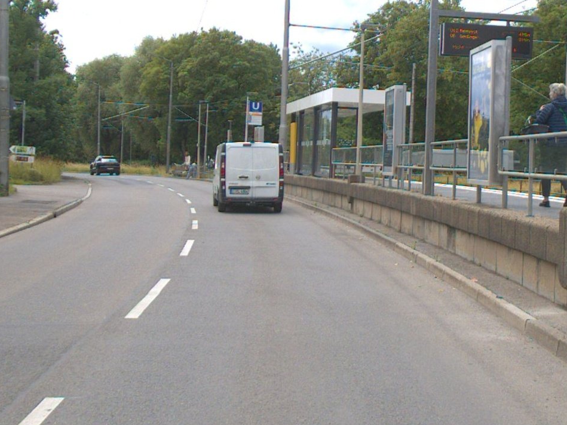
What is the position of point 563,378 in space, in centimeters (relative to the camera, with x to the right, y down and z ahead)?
(202, 114, 693)

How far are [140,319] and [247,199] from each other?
1757 cm

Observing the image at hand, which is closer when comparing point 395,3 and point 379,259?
point 379,259

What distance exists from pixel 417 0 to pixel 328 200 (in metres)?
44.1

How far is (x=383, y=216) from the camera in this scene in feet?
70.0

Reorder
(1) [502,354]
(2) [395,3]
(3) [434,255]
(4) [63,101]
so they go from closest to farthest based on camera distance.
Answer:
(1) [502,354] < (3) [434,255] < (4) [63,101] < (2) [395,3]

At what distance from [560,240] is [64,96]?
5096cm

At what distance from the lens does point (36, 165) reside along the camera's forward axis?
157 ft

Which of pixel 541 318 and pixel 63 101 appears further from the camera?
pixel 63 101

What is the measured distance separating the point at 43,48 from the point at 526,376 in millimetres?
58492

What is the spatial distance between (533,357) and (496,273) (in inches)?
176

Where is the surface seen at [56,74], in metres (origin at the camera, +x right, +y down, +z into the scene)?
(-13.52, -7.86, 58.12)

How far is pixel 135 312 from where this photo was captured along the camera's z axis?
31.7 ft

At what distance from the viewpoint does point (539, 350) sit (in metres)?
8.01

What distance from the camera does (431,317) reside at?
965 cm

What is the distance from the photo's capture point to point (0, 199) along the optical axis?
30791 millimetres

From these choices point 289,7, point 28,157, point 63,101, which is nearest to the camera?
point 289,7

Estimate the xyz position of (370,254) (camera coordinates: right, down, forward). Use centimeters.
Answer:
(145, 67, 1618)

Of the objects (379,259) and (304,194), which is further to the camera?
(304,194)

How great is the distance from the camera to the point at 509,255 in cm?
1153

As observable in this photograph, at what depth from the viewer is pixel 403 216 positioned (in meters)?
19.2

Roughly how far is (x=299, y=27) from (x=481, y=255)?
1248 inches

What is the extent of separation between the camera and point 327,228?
22.1 m
